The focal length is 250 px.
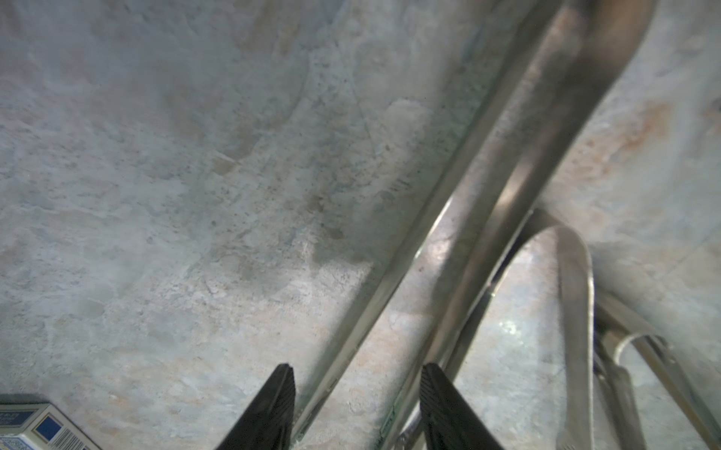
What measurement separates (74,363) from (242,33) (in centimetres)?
20.1

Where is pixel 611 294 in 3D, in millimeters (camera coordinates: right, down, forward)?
(103, 24, 101)

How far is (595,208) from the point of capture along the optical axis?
0.292 feet

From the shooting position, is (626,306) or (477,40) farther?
(626,306)

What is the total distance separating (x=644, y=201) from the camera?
8.7 centimetres

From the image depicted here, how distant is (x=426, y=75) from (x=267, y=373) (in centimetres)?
15.2

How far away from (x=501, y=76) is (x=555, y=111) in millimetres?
20

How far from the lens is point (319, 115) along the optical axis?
0.084 m

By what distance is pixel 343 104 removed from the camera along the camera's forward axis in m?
0.082

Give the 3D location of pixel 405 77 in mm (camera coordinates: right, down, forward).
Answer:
(15, -44, 77)

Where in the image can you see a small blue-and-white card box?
[36, 428]

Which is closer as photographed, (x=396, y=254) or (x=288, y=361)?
(x=396, y=254)

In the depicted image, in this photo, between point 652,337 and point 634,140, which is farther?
point 652,337

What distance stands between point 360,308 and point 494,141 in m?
0.081

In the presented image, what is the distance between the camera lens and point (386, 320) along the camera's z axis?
0.383 feet

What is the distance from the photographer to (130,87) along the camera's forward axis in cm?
8.5

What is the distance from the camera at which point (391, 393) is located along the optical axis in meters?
0.140

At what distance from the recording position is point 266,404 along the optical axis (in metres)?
0.073
